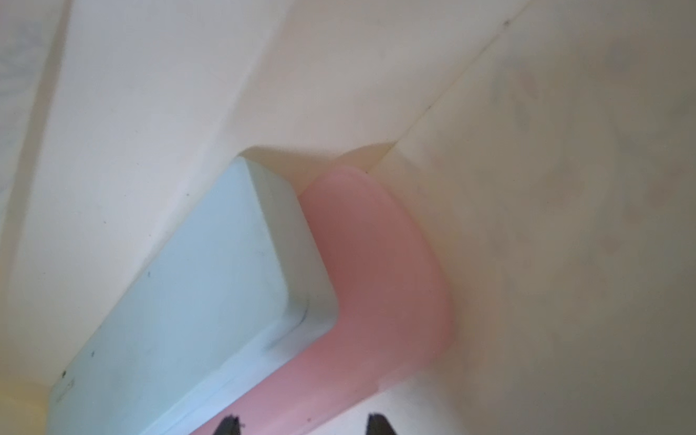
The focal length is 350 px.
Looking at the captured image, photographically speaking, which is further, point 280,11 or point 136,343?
point 136,343

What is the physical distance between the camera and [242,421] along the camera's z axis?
0.13 metres

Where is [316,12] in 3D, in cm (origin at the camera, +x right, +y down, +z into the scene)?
(-0.9, -4.7, 9.0)

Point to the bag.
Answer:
(571,195)

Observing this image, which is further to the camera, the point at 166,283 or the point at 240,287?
the point at 166,283

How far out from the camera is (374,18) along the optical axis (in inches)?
3.68

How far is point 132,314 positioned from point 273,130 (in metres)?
0.09

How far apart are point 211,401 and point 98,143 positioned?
8.2cm

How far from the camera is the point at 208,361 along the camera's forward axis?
10.3 cm

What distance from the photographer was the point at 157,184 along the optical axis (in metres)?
0.11

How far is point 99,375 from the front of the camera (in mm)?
143

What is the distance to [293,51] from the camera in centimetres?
9.7

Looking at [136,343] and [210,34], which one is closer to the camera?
[210,34]

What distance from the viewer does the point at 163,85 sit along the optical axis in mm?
96

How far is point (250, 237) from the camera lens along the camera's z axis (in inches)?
4.00

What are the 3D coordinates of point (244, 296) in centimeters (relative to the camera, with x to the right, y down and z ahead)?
(-3.1, 2.2, 10.0)

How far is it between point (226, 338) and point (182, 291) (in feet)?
0.09
